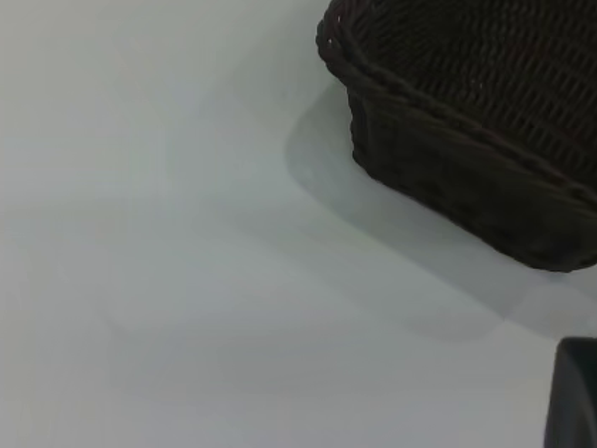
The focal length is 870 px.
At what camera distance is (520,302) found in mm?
458

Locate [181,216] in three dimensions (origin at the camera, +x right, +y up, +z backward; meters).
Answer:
(-0.064, 0.004, -0.474)

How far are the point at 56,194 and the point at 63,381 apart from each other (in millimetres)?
110

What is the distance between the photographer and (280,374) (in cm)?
43.0

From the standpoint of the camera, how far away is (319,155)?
50.2 centimetres

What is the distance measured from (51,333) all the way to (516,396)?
231 millimetres

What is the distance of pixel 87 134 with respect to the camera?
500 millimetres

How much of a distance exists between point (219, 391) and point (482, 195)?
0.161 m

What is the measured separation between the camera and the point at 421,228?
0.480 m

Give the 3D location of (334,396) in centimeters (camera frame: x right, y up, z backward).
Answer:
(1.8, -8.4, -42.6)

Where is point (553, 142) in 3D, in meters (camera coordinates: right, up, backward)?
(0.146, 0.047, -0.503)

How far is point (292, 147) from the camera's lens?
0.504 metres

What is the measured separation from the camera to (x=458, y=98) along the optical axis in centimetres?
51.7

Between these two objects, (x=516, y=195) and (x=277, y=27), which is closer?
(x=516, y=195)

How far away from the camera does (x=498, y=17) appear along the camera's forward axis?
554mm

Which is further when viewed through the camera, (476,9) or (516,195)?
(476,9)

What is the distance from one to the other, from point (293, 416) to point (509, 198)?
147mm

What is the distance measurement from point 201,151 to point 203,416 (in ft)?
0.514

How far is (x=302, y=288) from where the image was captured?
45.6 cm

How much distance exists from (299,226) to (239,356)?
0.082 meters
